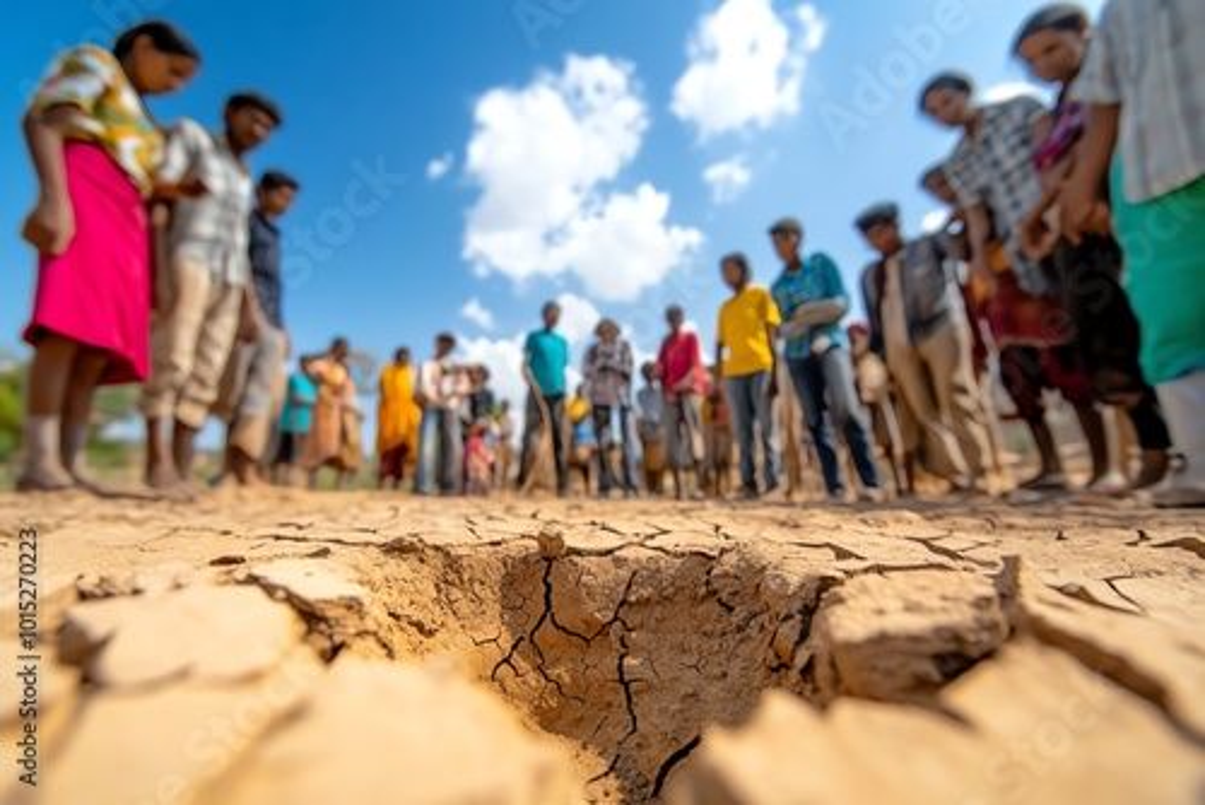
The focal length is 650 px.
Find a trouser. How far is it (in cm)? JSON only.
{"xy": [1109, 333], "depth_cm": 234.4}
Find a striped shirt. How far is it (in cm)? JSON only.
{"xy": [1003, 179], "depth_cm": 293.8}
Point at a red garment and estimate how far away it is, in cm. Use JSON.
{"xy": [100, 268], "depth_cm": 223.5}
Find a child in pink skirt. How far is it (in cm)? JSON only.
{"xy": [92, 234], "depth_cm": 222.6}
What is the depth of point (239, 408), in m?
3.344
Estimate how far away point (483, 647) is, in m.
1.454
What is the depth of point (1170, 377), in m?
1.941
